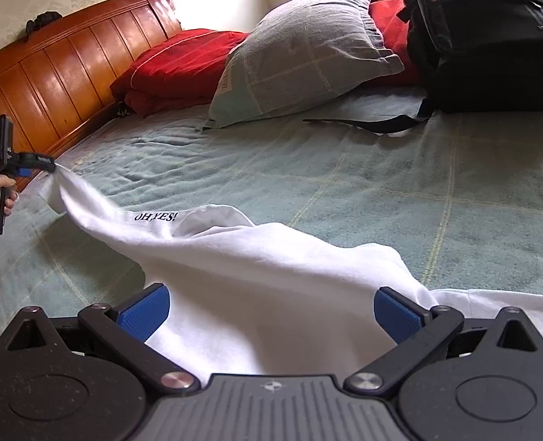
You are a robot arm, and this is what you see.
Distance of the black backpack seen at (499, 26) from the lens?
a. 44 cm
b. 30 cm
b
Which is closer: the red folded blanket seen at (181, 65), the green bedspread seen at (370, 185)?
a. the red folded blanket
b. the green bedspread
b
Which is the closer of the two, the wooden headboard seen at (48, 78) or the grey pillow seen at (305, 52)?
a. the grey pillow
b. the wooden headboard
a
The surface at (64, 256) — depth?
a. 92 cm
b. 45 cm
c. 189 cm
b
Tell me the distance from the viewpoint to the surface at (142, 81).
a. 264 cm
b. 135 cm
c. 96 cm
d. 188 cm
c
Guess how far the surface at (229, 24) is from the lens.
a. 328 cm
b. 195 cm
b
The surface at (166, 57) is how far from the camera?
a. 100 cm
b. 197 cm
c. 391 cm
a
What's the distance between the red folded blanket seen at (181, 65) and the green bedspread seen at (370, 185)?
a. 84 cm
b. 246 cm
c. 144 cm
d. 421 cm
a
